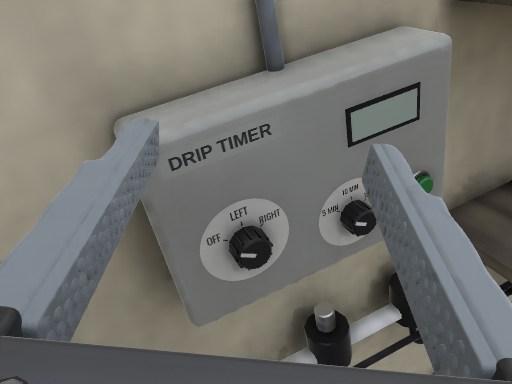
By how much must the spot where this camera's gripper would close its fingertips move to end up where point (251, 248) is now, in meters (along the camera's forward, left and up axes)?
(0.186, 0.007, -0.063)

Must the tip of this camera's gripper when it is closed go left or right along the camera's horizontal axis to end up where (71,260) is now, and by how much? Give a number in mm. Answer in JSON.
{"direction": "left", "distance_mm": 42}

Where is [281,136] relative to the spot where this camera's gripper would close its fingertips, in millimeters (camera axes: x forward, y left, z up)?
(177, -18, 29)

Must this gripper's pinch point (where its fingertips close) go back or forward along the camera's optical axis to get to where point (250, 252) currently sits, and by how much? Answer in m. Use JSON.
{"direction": "forward", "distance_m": 0.188}

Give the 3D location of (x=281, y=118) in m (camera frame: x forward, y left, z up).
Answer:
(0.337, -0.020, 0.058)

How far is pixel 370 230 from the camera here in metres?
0.404

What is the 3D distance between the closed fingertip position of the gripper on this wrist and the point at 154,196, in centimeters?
17.5

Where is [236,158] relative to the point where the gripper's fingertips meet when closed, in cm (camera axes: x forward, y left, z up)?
(16.9, 1.8, 1.0)

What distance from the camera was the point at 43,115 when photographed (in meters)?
0.331

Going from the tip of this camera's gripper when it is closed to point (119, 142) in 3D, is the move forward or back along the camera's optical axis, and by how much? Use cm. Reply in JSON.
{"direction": "back", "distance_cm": 2.5}

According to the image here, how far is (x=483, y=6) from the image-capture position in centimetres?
45.9

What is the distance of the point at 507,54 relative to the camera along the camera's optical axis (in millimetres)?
506

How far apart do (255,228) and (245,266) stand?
0.033 m

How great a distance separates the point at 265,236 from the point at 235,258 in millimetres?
31

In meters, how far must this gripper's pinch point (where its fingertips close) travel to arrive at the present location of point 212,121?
0.158

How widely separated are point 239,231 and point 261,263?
3.3 centimetres

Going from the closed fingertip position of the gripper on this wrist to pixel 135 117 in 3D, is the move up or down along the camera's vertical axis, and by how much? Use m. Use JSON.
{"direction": "up", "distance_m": 0.044}

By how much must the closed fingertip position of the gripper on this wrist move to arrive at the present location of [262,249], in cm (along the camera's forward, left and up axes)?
(19.2, -0.3, -6.4)

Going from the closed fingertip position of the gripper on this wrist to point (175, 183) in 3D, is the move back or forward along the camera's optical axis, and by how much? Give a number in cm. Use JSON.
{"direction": "forward", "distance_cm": 15.7}

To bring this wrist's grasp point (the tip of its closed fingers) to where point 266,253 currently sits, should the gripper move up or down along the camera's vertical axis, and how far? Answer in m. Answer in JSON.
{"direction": "down", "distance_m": 0.068}
